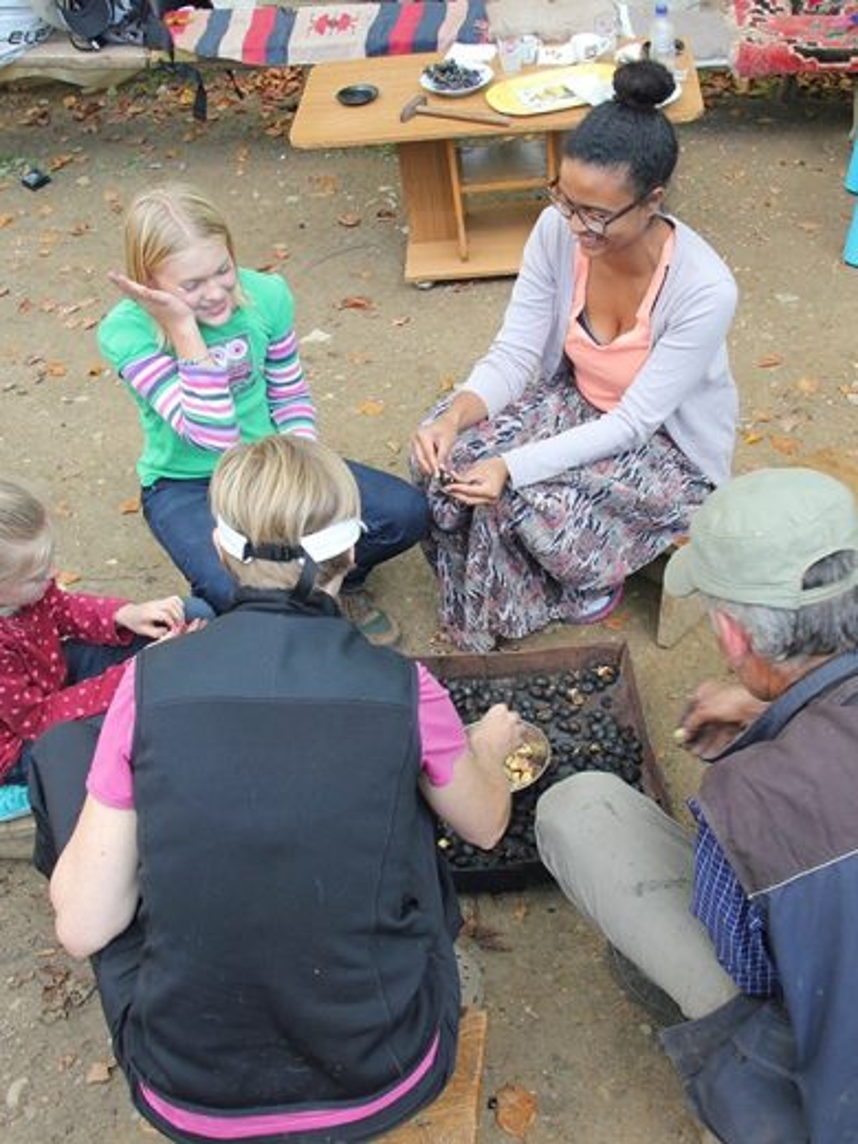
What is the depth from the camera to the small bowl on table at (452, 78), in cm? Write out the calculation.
Opposite edges: (420, 73), (488, 86)
Real size across the line of sight ≈ 34.9 cm
Size in the image = √((488 − 420)² + (86 − 73)²) = 69 px
Focal length ≈ 1120 px
Depth = focal length × real size / size in the image = 1120 × 34.9 / 69 = 566.5 cm
